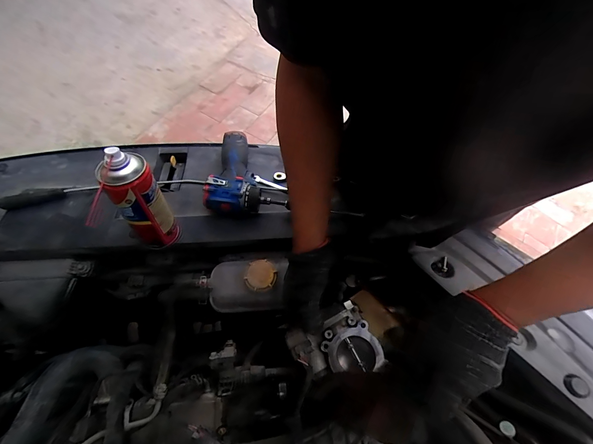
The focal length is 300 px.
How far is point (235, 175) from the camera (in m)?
0.54
